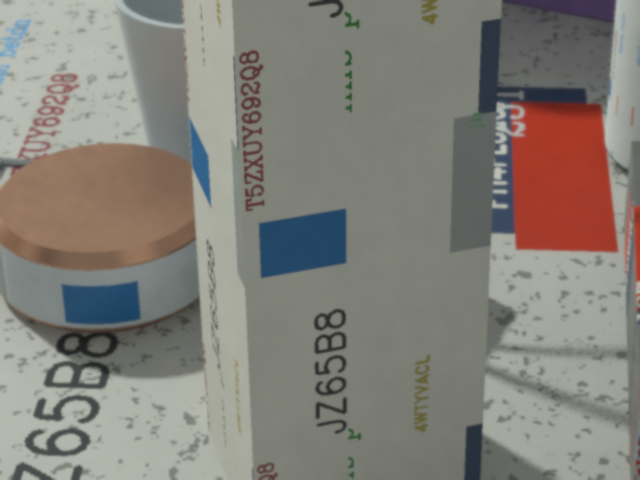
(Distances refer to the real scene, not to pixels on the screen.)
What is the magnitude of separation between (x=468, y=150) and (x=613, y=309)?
185 millimetres

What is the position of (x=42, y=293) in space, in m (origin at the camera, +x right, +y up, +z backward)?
(-0.099, -0.019, -0.645)

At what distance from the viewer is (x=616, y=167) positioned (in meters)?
0.746

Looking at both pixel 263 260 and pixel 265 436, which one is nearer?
pixel 263 260

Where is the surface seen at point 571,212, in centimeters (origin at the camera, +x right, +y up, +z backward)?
(10.0, 1.1, -71.8)

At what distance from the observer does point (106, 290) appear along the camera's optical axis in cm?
63.9

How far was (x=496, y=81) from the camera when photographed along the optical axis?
0.487 metres

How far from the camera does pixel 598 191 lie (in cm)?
73.1

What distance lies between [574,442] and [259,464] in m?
0.121

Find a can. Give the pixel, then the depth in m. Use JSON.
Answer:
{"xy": [100, 238], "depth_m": 0.642}

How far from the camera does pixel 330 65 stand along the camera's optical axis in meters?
0.469

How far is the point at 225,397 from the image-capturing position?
1.841ft

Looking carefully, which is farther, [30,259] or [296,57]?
[30,259]

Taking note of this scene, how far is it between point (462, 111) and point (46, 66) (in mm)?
380

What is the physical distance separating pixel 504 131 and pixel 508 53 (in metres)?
0.073

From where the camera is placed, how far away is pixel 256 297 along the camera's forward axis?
50.2 centimetres

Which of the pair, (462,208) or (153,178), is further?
(153,178)

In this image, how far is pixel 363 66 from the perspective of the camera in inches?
18.60
